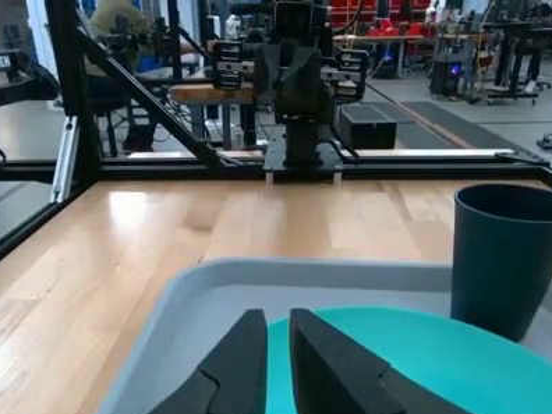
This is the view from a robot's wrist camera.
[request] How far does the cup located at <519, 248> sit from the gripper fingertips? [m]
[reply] 0.258
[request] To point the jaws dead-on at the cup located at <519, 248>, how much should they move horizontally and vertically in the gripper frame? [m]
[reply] right: 0.173, down: 0.050
